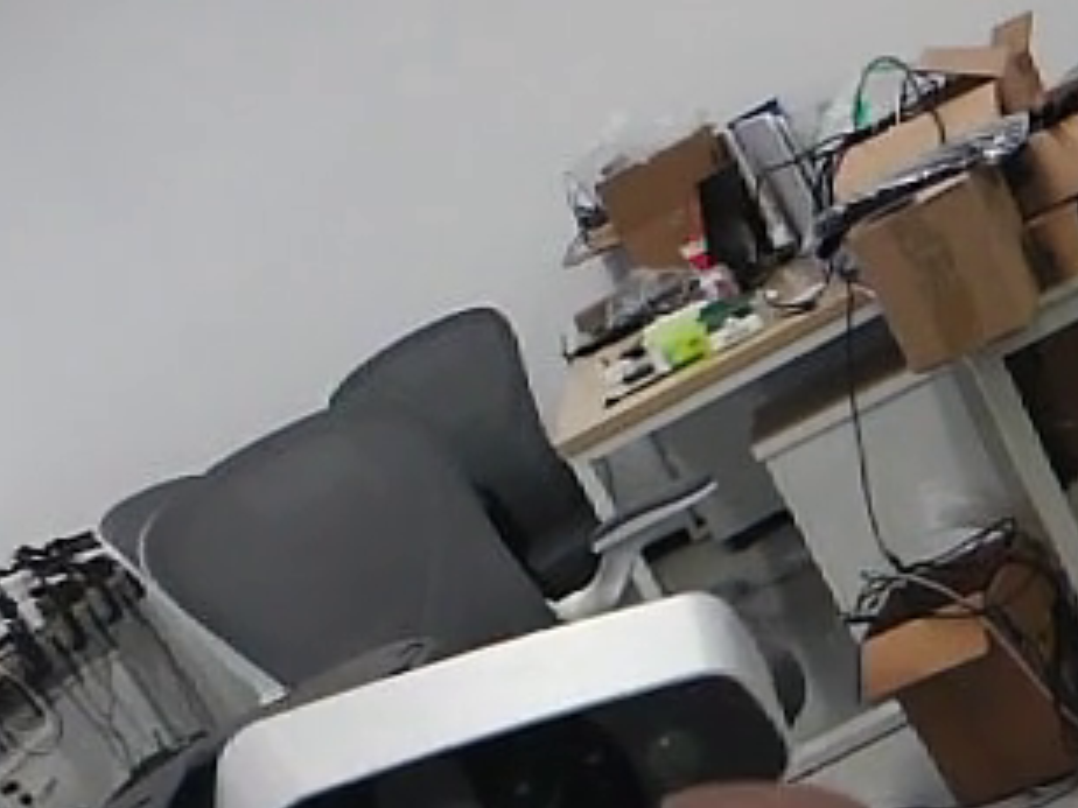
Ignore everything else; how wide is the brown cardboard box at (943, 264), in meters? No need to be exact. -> Probably around 0.19 m.
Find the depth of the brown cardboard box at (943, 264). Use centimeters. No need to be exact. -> Its depth is about 209 cm.
